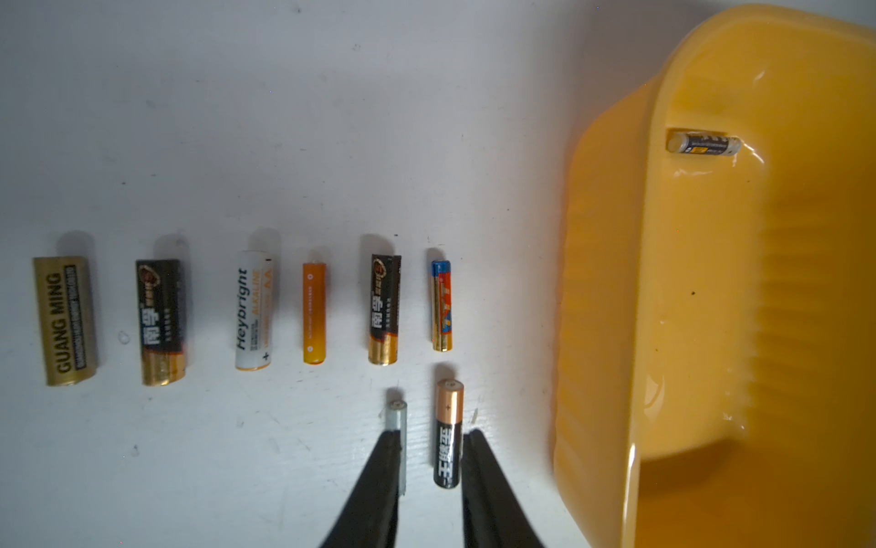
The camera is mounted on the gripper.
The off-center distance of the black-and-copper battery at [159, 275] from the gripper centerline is 11.1 cm left.
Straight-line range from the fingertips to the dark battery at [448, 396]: 5.8 cm.
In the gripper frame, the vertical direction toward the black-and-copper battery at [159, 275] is up.
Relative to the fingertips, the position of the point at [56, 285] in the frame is higher.
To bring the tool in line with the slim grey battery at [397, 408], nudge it left.
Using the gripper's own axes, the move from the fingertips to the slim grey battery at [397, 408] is 1.8 cm left, 3.7 cm down and 4.4 cm forward.
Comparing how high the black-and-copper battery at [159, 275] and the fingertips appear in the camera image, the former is higher.
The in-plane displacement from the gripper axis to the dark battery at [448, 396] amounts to 0.7 cm right and 3.3 cm down.
